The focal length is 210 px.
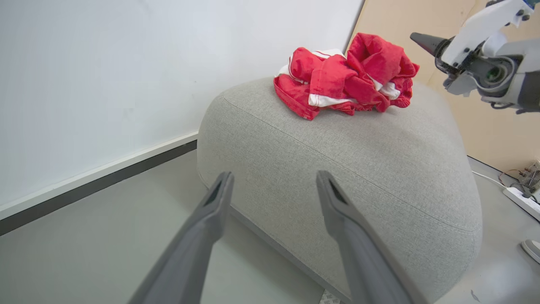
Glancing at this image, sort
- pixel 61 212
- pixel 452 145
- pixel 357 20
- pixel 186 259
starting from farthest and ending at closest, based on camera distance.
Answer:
pixel 357 20 > pixel 61 212 > pixel 452 145 > pixel 186 259

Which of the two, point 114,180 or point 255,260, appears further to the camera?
point 114,180

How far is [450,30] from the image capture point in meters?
1.113

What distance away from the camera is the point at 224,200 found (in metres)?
0.088

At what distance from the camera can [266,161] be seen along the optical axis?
14.34 inches

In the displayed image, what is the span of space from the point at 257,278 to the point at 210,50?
0.636 m

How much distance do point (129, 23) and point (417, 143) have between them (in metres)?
0.623

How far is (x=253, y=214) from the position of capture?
437mm

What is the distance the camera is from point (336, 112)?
39.5 cm

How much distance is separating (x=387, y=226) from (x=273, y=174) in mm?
191

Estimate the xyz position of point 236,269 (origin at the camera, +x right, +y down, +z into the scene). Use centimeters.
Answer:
(-7.9, 25.0, 46.9)

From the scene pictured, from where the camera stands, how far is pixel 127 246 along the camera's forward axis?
0.452 m

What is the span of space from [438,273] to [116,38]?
2.327 ft

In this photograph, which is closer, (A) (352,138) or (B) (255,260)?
(A) (352,138)

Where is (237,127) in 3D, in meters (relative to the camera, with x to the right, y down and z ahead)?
(-0.063, -0.062, 0.388)

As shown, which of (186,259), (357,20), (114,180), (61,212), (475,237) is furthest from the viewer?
(357,20)

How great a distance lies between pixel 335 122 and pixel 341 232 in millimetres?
325

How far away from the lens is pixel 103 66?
41.7 cm

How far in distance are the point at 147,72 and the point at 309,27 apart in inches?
31.85

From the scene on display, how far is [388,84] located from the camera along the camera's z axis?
38.7 centimetres

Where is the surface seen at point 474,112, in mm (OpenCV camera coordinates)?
(1186, -281, 1147)

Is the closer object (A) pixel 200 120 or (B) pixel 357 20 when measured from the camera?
(A) pixel 200 120

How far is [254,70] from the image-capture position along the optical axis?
821mm
